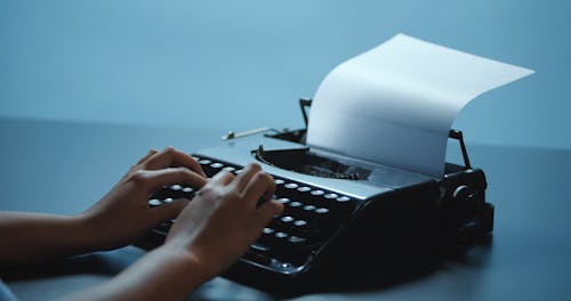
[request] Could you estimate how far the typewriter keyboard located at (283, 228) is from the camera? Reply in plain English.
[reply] The typewriter keyboard located at (283, 228) sits about 1.36 meters away.
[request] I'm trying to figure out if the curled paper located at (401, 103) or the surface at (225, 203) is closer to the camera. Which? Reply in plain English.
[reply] The closer one is the surface at (225, 203).
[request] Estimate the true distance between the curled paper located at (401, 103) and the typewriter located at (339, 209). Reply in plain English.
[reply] approx 0.23 meters
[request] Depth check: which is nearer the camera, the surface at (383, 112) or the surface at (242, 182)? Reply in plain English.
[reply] Looks like the surface at (242, 182).
